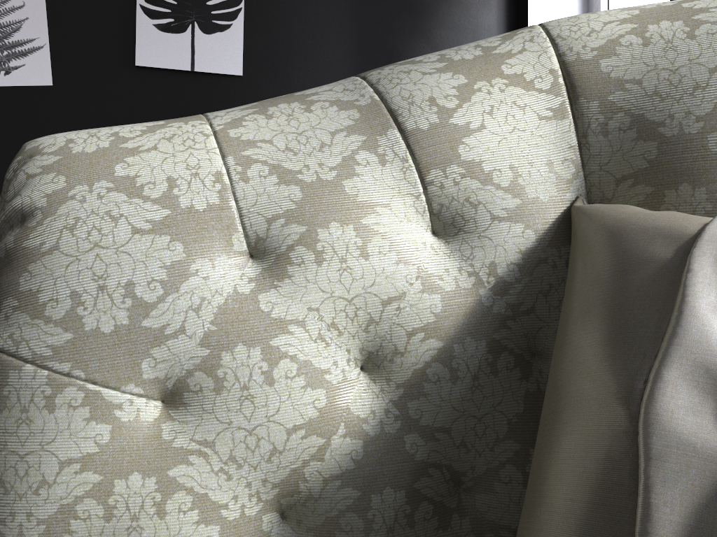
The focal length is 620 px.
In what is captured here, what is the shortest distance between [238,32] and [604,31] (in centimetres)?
197

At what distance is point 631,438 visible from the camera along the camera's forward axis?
442 mm

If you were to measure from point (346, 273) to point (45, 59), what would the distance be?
6.99ft

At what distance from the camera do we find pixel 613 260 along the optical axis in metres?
0.58

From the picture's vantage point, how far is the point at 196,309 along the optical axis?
641mm

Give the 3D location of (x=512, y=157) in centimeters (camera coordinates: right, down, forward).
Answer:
(18, -14, 73)

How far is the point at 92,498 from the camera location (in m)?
0.60

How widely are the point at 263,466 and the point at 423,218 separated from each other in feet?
1.08

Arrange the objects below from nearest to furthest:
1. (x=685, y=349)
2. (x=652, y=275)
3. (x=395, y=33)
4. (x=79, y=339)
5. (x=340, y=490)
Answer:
(x=685, y=349)
(x=652, y=275)
(x=79, y=339)
(x=340, y=490)
(x=395, y=33)

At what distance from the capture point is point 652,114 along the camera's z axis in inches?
27.8

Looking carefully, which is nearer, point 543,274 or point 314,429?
point 314,429

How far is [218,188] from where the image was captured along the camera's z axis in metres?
0.68

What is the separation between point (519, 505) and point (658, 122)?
0.46m

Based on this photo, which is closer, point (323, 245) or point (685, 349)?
point (685, 349)

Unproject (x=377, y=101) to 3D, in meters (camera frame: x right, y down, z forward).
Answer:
(0.02, -0.23, 0.78)

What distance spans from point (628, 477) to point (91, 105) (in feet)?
7.82

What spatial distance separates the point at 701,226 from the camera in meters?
0.56

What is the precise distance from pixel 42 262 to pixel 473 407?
1.57 ft

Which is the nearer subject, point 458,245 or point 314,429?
point 314,429

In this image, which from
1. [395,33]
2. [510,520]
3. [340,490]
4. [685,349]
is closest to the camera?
[685,349]

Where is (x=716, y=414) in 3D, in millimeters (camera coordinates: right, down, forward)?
(243, 91, 421)

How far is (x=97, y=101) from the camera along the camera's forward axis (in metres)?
2.34

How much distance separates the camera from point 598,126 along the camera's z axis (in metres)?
0.73
